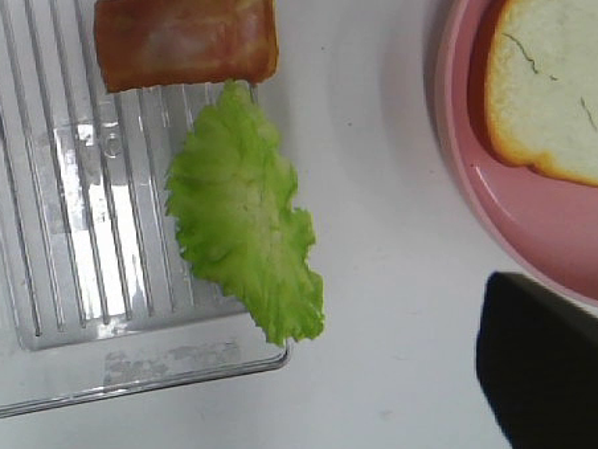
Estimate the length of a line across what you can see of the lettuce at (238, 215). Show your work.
True span ~ 11.1 cm
Endpoints: (202, 111), (284, 343)
Apparent span = sqrt((284 - 202)**2 + (343 - 111)**2) = 246 px
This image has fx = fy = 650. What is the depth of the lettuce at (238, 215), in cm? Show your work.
Distance from the camera = focal length * true span / apparent span = 650 * 11.1 / 246 = 29.3 cm
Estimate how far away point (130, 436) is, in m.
0.33
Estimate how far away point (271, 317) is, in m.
0.28
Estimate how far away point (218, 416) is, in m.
0.33
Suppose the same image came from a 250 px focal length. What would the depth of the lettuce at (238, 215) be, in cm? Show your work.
Distance from the camera = focal length * true span / apparent span = 250 * 11.1 / 246 = 11.3 cm
